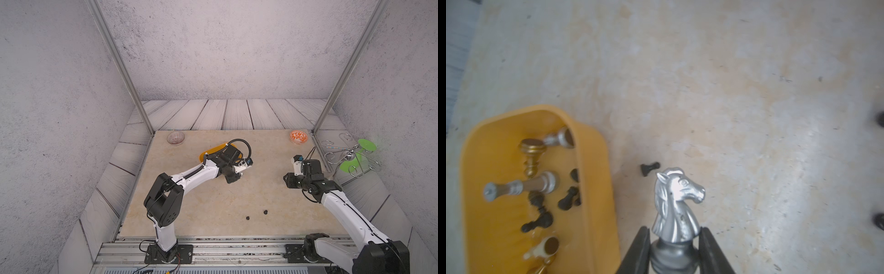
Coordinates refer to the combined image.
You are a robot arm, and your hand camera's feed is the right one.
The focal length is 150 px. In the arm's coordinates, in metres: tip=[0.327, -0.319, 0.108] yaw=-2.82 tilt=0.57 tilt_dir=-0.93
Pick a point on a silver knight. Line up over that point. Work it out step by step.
Silver knight: at (677, 204)
Where the gripper would land: (668, 228)
Gap right in the image ≈ 0.008 m
Gap up in the image ≈ 0.020 m
Image right, in the arm's axes = (cos(yaw), sin(yaw)) = (cos(-2.82), sin(-2.82)) = (-0.949, -0.316)
Image up, in the arm's axes = (-sin(yaw), cos(yaw)) = (0.316, -0.949)
Move = gap right * image right + gap up * image up = 0.008 * (-0.949, -0.316) + 0.020 * (0.316, -0.949) = (-0.001, -0.022) m
Goal = tip + move = (0.327, -0.319) + (-0.001, -0.022) = (0.326, -0.341) m
Distance to move = sqrt((-0.001)^2 + (-0.022)^2) = 0.022 m
Lined up before the move (within 0.02 m)? 0.022 >= 0.02, so no
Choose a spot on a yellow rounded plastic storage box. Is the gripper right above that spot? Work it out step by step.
Yellow rounded plastic storage box: at (597, 189)
Where the gripper would land: (668, 228)
Gap right in the image ≈ -0.093 m
Gap up in the image ≈ 0.007 m
Image right, in the arm's axes = (cos(yaw), sin(yaw)) = (cos(-2.82), sin(-2.82)) = (-0.949, -0.316)
Image up, in the arm's axes = (-sin(yaw), cos(yaw)) = (0.316, -0.949)
Move = gap right * image right + gap up * image up = -0.093 * (-0.949, -0.316) + 0.007 * (0.316, -0.949) = (0.090, 0.023) m
Goal = tip + move = (0.327, -0.319) + (0.090, 0.023) = (0.417, -0.296) m
Distance to move = sqrt(0.090^2 + 0.023^2) = 0.093 m
Lined up (within 0.02 m)? 0.093 >= 0.02, so no
